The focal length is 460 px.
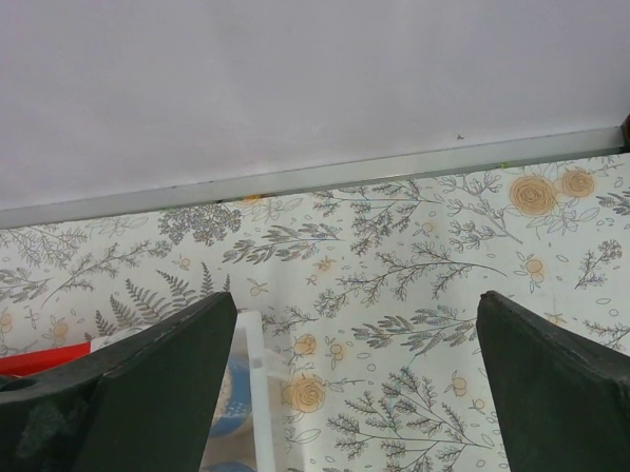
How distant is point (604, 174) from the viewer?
1.251 ft

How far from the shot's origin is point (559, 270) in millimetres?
359

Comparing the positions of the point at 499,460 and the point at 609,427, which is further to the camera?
the point at 499,460

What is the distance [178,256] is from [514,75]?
0.326 metres

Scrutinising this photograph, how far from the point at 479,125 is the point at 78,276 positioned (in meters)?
0.396

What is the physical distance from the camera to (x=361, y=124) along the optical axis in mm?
396

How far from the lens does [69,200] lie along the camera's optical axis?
0.492 m

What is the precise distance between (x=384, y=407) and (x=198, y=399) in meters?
0.258

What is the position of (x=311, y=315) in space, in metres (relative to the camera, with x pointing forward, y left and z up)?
(0.386, 0.002, -0.067)

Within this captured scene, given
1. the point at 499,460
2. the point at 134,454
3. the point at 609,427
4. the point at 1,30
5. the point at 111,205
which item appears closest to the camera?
the point at 609,427

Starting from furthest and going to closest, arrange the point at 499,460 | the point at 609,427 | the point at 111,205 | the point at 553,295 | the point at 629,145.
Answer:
the point at 111,205 → the point at 629,145 → the point at 553,295 → the point at 499,460 → the point at 609,427

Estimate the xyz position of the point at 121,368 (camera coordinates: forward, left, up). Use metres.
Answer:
(0.088, 0.036, -0.025)

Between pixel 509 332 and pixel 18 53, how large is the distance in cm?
33.5

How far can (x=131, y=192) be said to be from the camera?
0.482 m

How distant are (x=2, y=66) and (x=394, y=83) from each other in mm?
265

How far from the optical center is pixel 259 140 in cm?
41.0

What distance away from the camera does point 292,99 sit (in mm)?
360

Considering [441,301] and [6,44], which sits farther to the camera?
[441,301]

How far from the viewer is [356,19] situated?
289 millimetres

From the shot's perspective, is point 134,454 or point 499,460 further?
point 499,460

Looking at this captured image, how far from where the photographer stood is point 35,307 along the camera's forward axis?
440 mm

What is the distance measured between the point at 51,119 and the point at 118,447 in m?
0.356

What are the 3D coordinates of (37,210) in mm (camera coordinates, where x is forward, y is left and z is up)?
(494, 284, 26)
